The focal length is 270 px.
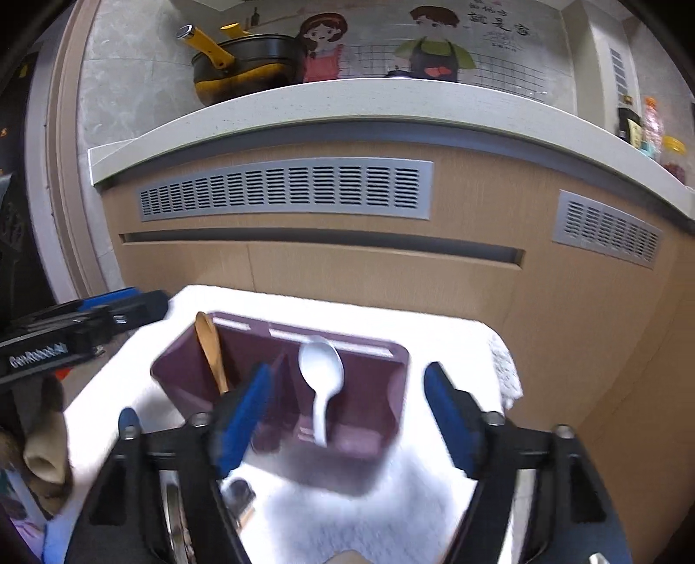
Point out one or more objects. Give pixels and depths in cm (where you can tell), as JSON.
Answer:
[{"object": "wooden spoon", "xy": [211, 352], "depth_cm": 20.5}, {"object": "grey vent", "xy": [287, 189], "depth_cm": 36.5}, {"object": "pale countertop", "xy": [348, 100], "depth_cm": 26.2}, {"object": "black-and-yellow pan", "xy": [243, 65]}, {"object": "white spoon", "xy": [322, 373], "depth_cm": 18.9}, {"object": "utensil holder", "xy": [374, 391], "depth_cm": 19.9}]

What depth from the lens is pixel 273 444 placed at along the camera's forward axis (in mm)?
143

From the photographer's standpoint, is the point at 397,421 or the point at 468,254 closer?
the point at 397,421

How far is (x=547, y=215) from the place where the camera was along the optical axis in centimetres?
28.6

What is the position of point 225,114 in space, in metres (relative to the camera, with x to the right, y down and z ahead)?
(-0.176, -0.263, 0.296)

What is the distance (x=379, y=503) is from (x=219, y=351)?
0.188 m

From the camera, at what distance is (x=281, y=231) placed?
41.1 centimetres

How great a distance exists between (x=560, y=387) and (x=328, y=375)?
561 mm

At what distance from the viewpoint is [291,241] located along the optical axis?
41.6cm

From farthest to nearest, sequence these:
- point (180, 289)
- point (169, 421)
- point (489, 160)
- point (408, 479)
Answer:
point (180, 289) > point (489, 160) > point (169, 421) > point (408, 479)

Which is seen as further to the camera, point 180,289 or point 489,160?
point 180,289

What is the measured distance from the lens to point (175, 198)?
41.3 cm

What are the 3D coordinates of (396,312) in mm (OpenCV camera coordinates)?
(78, 27, 411)

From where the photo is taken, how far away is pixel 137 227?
47.6cm

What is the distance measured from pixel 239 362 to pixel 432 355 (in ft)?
0.761

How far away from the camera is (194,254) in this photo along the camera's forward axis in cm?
46.9

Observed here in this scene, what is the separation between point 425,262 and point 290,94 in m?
0.300

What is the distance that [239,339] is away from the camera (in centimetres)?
21.4
